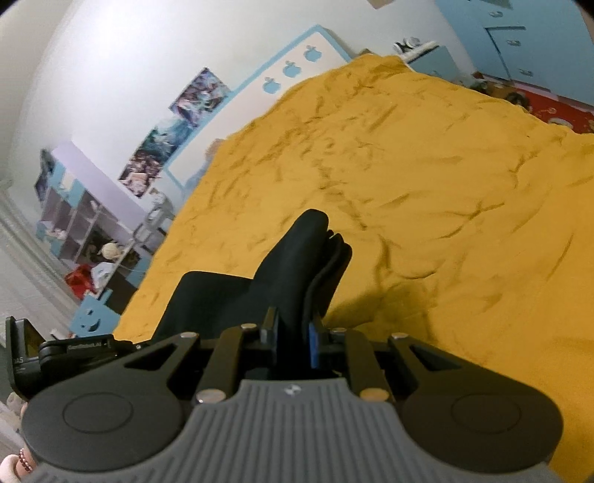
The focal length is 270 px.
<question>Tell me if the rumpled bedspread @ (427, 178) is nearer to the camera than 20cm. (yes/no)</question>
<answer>no</answer>
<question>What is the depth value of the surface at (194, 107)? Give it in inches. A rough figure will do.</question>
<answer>65in</answer>
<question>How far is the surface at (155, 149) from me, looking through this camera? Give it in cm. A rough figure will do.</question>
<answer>182cm</answer>
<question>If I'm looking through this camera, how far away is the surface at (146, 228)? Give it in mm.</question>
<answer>1810mm</answer>
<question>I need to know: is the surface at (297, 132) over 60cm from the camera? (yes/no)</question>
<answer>yes</answer>
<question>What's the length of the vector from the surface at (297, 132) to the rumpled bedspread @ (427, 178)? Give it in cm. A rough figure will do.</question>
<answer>87cm</answer>
